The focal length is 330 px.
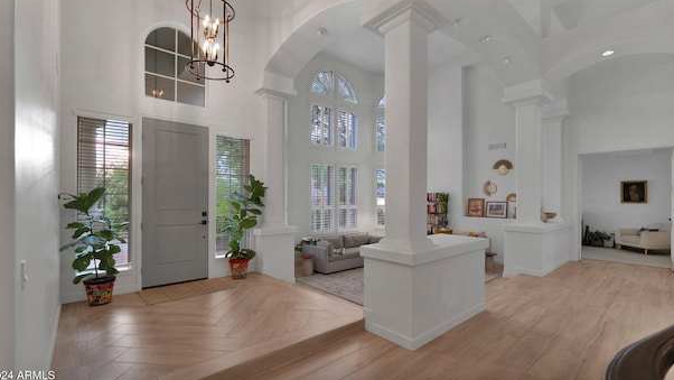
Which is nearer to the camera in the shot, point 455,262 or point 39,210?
point 39,210

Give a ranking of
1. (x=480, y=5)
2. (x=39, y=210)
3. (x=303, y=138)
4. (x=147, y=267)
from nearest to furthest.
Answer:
(x=39, y=210) < (x=480, y=5) < (x=147, y=267) < (x=303, y=138)

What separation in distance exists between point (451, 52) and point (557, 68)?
10.8 ft

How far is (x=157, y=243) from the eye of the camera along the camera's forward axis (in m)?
4.45

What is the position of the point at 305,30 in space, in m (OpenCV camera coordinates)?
(-0.43, -2.17, 4.54)

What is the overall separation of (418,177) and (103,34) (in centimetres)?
414

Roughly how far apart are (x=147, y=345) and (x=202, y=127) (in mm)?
3063

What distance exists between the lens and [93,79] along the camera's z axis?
4007 mm

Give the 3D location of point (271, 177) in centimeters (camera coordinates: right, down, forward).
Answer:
(-105, -20, 534)

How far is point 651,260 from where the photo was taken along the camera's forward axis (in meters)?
6.65

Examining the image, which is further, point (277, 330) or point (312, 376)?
point (277, 330)

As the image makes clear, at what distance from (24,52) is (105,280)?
2931 millimetres

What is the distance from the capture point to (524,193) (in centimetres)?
532

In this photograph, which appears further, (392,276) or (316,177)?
(316,177)

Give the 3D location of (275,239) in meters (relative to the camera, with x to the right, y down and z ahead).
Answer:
(-0.96, 0.78, 5.25)

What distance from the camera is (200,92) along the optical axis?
4.88 metres

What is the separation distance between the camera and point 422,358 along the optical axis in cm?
262

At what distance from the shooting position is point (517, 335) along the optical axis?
2.99 metres

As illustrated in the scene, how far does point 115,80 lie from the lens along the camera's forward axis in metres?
4.16

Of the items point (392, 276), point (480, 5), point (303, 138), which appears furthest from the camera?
point (303, 138)

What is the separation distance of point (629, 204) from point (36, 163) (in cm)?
1176

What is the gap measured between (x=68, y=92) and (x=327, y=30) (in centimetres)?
318

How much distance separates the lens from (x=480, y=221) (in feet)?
26.3
